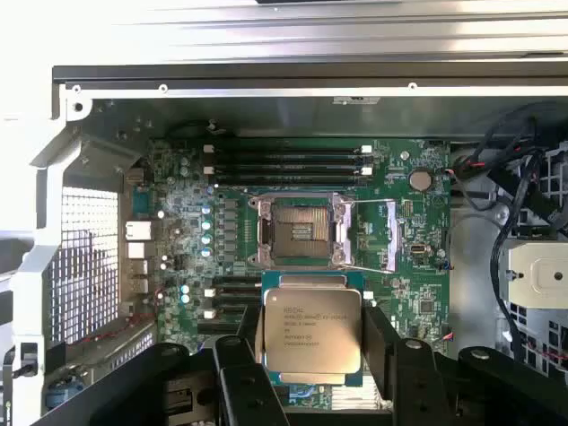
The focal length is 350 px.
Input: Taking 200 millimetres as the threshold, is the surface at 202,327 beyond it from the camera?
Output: yes
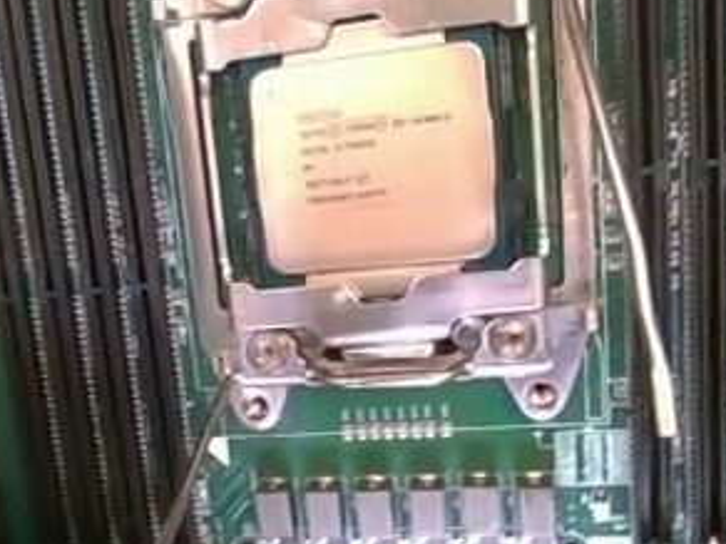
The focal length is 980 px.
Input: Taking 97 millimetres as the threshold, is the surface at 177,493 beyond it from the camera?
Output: yes
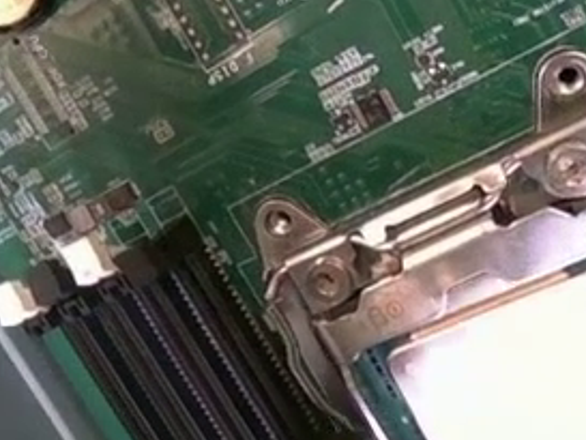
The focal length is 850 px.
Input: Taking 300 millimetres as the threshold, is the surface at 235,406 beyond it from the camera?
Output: no
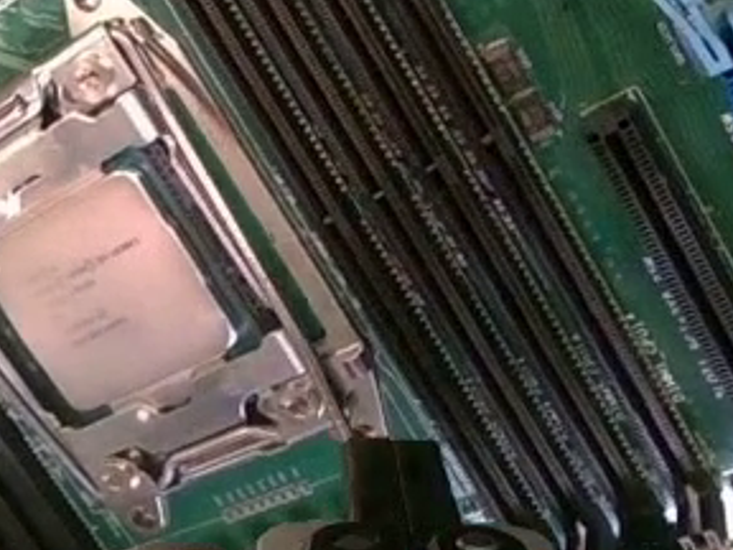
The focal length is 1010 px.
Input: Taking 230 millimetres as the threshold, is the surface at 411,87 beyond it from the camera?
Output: no
